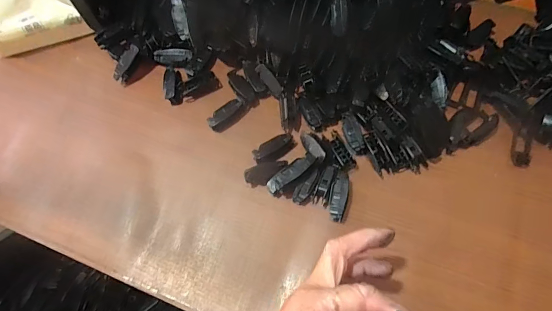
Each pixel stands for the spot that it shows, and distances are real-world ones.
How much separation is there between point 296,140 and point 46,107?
1.023 ft

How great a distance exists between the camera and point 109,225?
14.20 inches

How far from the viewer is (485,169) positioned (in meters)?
0.385

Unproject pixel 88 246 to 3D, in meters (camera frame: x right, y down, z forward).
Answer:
(-0.192, 0.093, 0.354)

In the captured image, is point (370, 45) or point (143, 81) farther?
point (143, 81)

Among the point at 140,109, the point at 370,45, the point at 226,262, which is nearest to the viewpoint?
the point at 226,262

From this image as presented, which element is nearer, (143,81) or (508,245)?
(508,245)

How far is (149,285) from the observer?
34.1 centimetres

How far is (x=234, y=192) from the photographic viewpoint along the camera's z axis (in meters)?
0.374

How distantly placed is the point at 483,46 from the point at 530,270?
10.57 inches

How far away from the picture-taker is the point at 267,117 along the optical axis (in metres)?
0.414

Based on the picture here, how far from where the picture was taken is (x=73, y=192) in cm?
37.3

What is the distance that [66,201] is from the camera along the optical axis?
369 millimetres

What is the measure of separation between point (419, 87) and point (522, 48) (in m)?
0.154

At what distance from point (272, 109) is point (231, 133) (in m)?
0.058

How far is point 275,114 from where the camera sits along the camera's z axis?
415 mm

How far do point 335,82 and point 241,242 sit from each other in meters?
0.197

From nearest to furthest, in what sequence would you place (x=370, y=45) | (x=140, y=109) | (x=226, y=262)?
(x=226, y=262) → (x=370, y=45) → (x=140, y=109)

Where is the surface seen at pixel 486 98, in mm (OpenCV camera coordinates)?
(250, -68, 410)

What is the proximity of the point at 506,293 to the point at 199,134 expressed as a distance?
359mm

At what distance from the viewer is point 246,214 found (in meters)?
0.365

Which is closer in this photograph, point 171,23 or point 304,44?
point 304,44

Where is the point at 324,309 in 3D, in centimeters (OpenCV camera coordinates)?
(3.1, 9.8, 22.3)
